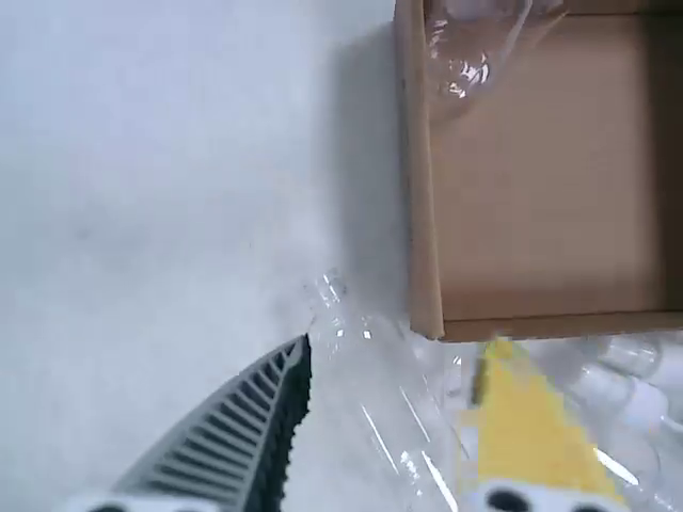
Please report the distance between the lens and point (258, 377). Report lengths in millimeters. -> 106
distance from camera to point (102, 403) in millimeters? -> 227
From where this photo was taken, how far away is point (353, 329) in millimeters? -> 228
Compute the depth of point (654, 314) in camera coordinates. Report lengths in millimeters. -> 229
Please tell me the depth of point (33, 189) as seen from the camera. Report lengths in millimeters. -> 225
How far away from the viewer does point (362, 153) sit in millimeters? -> 227
